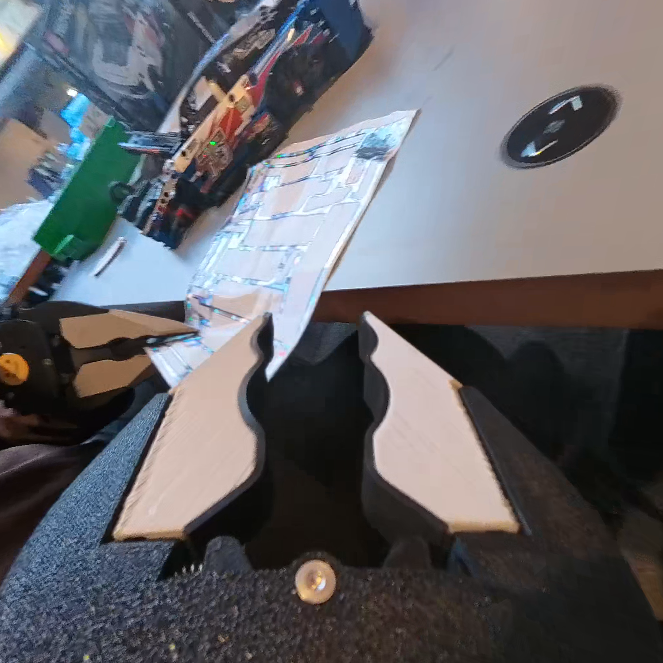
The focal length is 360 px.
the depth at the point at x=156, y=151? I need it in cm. 34.5
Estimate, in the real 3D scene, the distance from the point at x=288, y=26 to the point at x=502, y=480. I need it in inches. 13.1
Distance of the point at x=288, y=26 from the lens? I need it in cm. 27.8
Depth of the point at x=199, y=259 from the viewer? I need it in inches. 12.4
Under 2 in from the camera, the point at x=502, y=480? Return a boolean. False
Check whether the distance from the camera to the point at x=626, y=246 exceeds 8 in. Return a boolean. False
